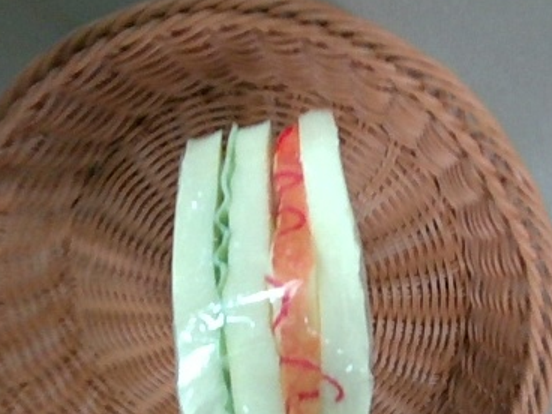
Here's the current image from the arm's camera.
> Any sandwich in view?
yes
